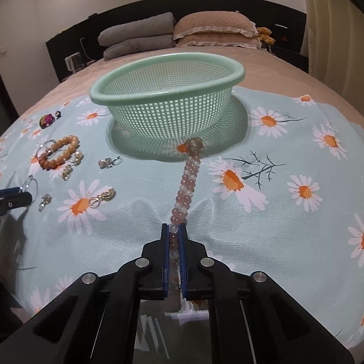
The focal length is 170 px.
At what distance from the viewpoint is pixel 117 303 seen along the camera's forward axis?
4.7cm

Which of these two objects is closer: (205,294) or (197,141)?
(205,294)

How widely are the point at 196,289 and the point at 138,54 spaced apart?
1.283 m

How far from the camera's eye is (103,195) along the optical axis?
0.156 m

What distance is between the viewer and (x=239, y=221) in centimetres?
12.9

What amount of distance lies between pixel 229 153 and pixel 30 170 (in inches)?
11.66

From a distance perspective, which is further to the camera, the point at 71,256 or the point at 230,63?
the point at 230,63

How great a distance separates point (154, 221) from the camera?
5.34 inches

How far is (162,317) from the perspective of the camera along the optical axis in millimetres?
93

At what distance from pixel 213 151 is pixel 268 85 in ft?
0.948

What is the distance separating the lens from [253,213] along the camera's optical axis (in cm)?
13.1

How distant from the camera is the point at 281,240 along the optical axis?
115 millimetres

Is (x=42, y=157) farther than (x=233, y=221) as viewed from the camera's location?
Yes

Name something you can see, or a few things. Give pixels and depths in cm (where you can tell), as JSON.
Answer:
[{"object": "pink bead necklace", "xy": [187, 179]}, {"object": "mint green basket", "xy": [167, 84], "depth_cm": 29.1}]

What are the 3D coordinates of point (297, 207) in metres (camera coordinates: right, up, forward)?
(0.104, -0.022, 0.129)

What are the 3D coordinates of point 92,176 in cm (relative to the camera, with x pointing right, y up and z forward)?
(-10.1, 0.6, 17.6)

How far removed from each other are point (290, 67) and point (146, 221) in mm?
900

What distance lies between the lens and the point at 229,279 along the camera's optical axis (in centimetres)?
6.2
